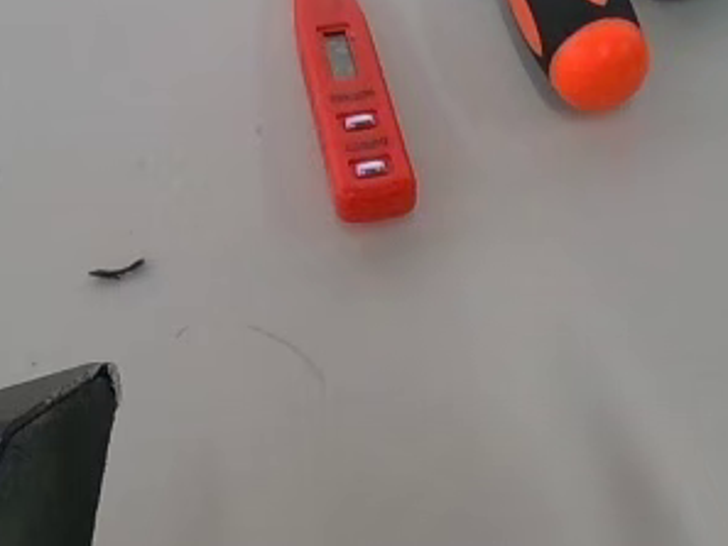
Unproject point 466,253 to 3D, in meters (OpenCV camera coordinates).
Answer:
(0.022, -0.004, 0.208)

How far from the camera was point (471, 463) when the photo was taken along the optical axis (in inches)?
7.12

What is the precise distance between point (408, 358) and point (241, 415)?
0.035 meters

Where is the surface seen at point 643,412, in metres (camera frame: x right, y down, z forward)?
(0.054, 0.027, 0.185)

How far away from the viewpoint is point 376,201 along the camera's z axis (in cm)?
20.5

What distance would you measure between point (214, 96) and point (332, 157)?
0.140ft

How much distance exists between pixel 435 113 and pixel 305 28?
3.7 centimetres

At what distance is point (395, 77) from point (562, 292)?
0.070 meters

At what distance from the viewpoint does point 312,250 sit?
21.0 cm

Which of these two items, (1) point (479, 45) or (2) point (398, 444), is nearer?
(2) point (398, 444)

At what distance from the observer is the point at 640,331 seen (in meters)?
0.195

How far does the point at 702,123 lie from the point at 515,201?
48 millimetres

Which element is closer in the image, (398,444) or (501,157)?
(398,444)

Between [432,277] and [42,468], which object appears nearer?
[42,468]

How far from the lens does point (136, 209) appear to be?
219 millimetres

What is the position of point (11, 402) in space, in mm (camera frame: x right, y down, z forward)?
(-31, 12, 85)

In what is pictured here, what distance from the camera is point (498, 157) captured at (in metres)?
0.221

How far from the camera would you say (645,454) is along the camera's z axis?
0.180m

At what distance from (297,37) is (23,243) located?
8.1 cm

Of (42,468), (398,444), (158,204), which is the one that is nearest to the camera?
(42,468)

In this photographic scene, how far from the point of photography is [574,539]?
172 millimetres

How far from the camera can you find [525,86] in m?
0.233

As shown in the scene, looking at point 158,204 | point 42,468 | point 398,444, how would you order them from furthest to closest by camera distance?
point 158,204 > point 398,444 > point 42,468
